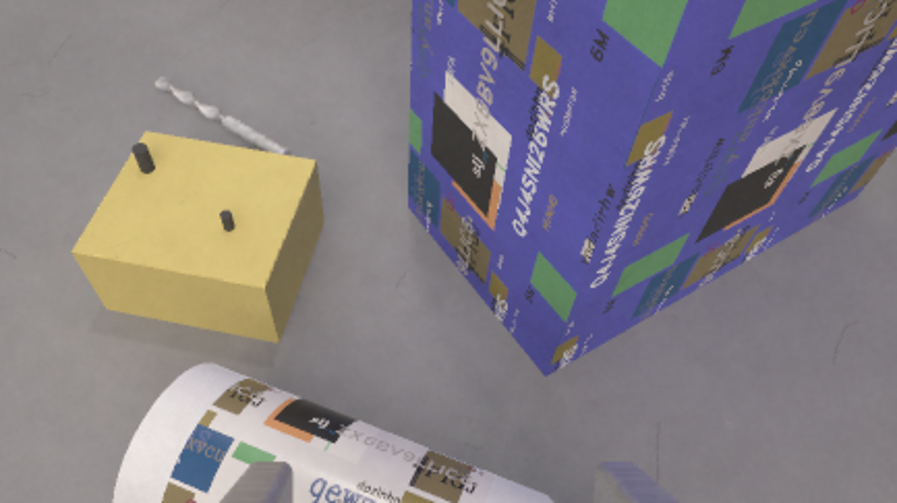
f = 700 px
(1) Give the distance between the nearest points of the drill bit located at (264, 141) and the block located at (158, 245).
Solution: 3.0 cm
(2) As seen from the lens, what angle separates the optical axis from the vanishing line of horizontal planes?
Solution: 51 deg
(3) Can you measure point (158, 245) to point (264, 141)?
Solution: 9.9 cm
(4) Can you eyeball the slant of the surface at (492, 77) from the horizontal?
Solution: 90 deg
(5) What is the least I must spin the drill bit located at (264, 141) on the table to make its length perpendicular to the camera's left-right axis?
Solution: 59 deg
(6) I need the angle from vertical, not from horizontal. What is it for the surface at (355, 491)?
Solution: 88 deg
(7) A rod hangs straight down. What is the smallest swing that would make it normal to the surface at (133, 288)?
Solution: 90 deg
